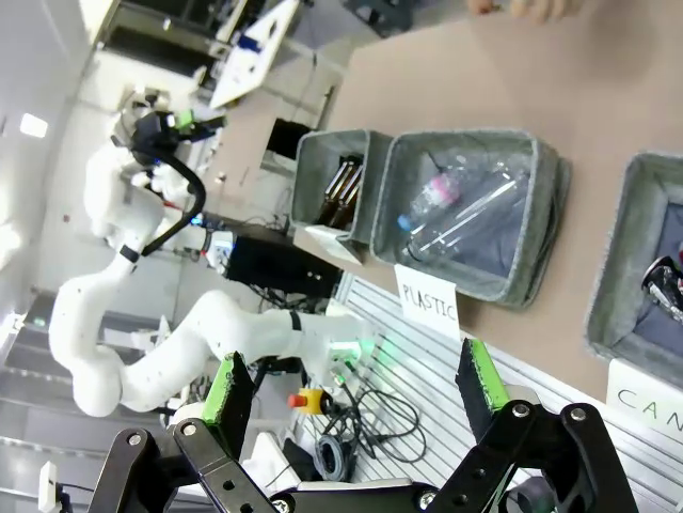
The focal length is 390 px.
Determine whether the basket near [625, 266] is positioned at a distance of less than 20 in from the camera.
Yep
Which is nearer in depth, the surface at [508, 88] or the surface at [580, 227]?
The surface at [580, 227]
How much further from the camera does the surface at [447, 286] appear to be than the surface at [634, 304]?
6.4 in
